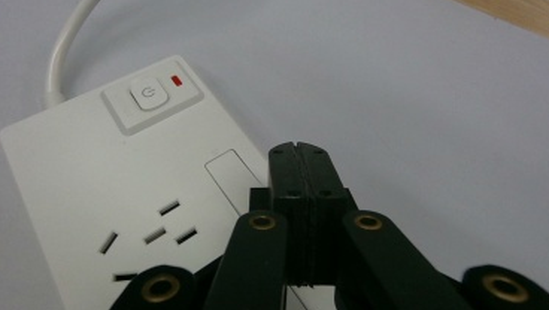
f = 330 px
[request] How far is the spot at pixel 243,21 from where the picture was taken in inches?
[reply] ~8.2 inches
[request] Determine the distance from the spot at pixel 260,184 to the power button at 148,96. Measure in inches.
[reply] ~2.5 inches
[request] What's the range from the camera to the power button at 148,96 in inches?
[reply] ~5.5 inches
